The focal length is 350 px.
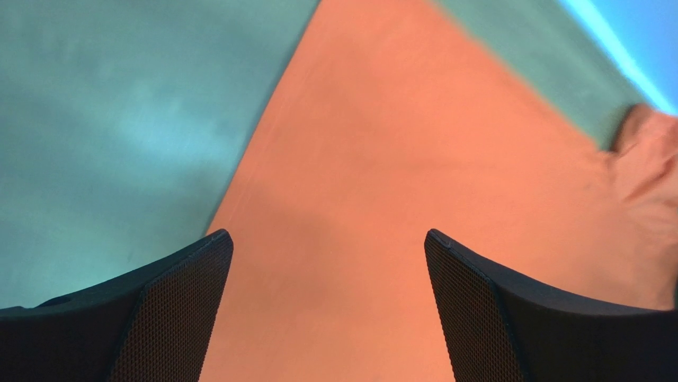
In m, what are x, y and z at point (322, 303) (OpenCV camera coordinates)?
(-0.015, 0.090, 0.286)

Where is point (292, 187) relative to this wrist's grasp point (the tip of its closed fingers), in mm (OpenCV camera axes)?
(-32, -26, 121)

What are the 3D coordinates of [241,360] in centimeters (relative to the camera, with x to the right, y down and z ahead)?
(-7.7, 12.6, 26.3)

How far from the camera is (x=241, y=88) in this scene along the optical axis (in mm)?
250

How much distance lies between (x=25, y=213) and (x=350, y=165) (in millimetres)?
218

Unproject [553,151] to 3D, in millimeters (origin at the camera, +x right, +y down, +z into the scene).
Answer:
(237, -49, 381)

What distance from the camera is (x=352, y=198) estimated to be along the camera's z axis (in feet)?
0.95

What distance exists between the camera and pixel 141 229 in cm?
23.1

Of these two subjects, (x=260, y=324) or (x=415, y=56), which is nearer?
(x=260, y=324)

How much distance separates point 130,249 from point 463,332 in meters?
0.22

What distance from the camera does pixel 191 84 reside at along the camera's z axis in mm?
237

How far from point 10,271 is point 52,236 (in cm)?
2.9

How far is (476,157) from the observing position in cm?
34.0

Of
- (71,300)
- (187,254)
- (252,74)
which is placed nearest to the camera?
(71,300)

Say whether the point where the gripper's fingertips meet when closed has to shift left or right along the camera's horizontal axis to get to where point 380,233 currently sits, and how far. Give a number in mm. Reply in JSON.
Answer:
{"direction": "right", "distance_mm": 40}

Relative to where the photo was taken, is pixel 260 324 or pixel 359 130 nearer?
pixel 260 324

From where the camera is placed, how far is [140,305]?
82mm

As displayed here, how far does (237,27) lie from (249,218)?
0.14m

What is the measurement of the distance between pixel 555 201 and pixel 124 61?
42.9cm

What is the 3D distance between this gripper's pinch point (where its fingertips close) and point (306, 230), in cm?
13.0

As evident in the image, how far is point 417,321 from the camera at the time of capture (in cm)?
32.4

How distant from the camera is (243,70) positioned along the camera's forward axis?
0.821 feet

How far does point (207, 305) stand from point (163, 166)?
146 millimetres

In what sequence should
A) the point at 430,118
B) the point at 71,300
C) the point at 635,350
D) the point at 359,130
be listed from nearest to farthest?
the point at 635,350
the point at 71,300
the point at 359,130
the point at 430,118

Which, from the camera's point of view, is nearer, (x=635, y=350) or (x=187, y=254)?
(x=635, y=350)

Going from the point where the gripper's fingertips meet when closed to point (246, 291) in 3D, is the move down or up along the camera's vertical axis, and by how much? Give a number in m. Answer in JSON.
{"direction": "down", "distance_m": 0.054}

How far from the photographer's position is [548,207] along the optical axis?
1.259 feet
